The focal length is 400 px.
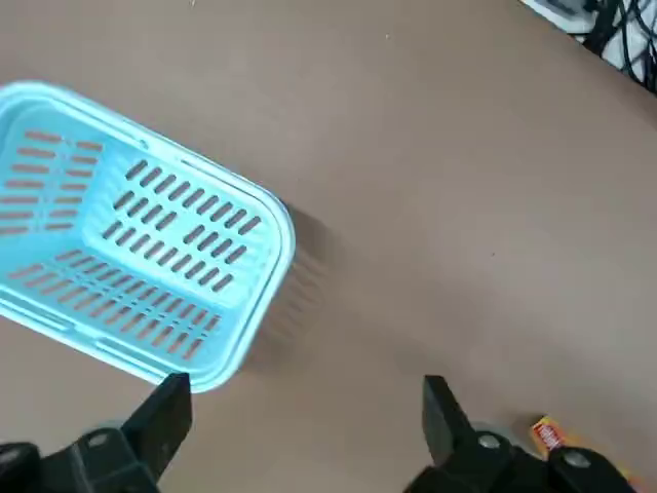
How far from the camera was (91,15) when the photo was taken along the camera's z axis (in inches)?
20.55

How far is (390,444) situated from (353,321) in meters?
0.21

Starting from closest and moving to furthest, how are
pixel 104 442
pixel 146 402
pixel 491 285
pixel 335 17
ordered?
pixel 104 442 → pixel 146 402 → pixel 335 17 → pixel 491 285

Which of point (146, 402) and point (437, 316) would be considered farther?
point (437, 316)

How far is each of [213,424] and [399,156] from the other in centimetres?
49.7

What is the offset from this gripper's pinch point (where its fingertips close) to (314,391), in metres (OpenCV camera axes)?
(-0.016, 0.165, 0.458)

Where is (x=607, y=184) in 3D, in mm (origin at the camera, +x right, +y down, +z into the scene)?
(393, -96, 560)

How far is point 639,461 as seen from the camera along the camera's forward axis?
63.5 centimetres

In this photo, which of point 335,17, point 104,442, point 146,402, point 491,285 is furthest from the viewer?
point 491,285

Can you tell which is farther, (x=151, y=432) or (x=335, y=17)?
(x=335, y=17)

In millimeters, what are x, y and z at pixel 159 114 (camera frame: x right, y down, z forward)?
(-234, -189, 543)

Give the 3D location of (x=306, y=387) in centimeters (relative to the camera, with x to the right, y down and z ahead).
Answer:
(-3.7, 20.9, 61.3)

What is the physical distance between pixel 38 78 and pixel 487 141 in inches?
24.34

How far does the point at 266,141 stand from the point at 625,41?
50.0cm

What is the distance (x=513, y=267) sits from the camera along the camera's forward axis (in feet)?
1.90

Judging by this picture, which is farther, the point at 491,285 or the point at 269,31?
the point at 491,285

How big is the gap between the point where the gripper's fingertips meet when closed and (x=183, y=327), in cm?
39.1

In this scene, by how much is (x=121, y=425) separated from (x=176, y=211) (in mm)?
496

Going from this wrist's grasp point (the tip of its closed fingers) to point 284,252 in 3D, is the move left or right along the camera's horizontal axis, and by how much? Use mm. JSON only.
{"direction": "left", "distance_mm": 37}

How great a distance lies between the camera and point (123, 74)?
53.4 centimetres

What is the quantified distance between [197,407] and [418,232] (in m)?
0.43

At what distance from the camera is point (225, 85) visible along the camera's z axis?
537 millimetres

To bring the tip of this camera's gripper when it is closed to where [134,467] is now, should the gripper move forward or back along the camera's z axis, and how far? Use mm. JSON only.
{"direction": "back", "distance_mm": 77}

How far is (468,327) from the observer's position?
59.6cm

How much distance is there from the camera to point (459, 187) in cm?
56.1

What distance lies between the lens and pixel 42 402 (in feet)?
2.02

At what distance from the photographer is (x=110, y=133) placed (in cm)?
38.7
